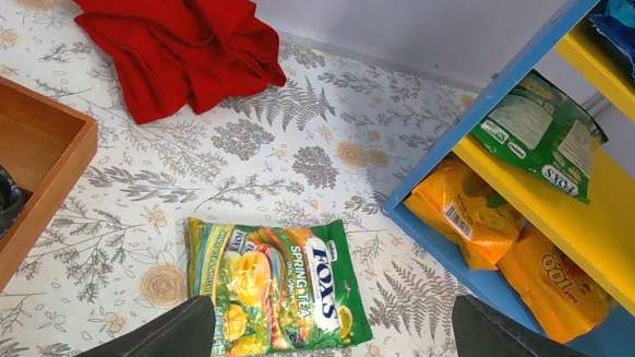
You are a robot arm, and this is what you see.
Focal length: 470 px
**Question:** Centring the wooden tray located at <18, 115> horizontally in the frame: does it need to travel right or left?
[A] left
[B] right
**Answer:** B

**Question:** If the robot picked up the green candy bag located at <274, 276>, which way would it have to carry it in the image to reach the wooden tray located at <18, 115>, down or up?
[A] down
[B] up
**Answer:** B

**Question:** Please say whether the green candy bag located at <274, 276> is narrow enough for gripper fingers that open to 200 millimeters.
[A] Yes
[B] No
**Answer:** A

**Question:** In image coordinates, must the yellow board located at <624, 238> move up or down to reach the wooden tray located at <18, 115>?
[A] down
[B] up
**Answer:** B

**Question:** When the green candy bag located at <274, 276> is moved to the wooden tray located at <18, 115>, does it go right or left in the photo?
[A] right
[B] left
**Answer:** B

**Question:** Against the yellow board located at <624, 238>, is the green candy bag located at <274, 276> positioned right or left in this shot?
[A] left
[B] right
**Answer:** A

